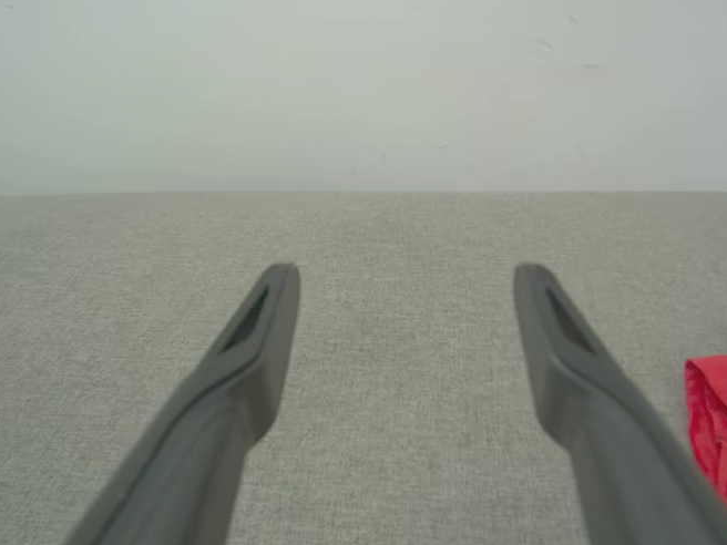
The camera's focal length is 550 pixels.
> Let me know the depth of pixel x=618, y=315.
(A) 448 mm
(B) 317 mm
(C) 225 mm
(B) 317 mm
> From where this photo was taken, how far away is pixel x=295, y=75?
(A) 329 mm
(B) 179 mm
(C) 605 mm
(C) 605 mm
> When you look at this photo, can you tell me which of the two, pixel x=684, y=423 or pixel x=94, y=378, is positioned farther away from the camera that took it?
(A) pixel x=94, y=378
(B) pixel x=684, y=423
(A) pixel x=94, y=378
> In this picture, how far from the camera is pixel x=33, y=484?
(A) 260 mm
(B) 404 mm
(A) 260 mm
> Compute the depth of pixel x=484, y=116 in camera coordinates.
(A) 1009 mm
(B) 210 mm
(C) 355 mm
(D) 598 mm
(D) 598 mm
